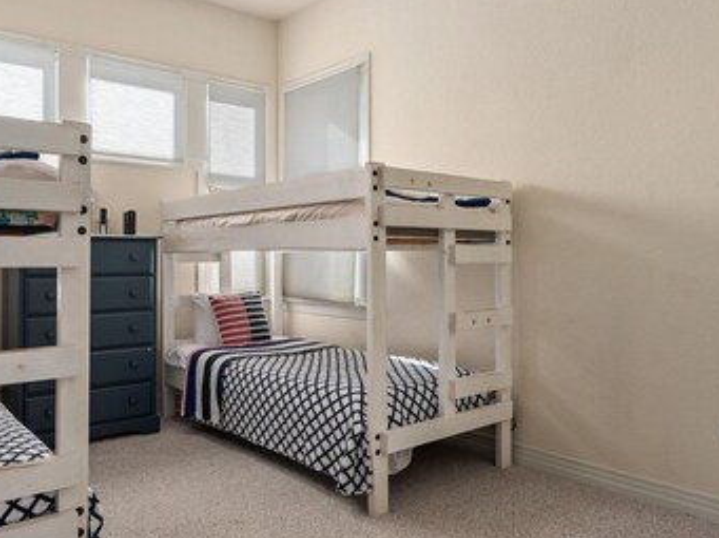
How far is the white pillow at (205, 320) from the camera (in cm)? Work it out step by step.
Endpoints: (203, 294), (207, 346)
Actual size ≈ 32.8 cm
Size in pixels = √((207 − 203)² + (346 − 294)²) = 52 px
Focal length ≈ 620 px
Distance from the camera = focal length × actual size / size in pixels = 620 × 32.8 / 52 = 391.1 cm
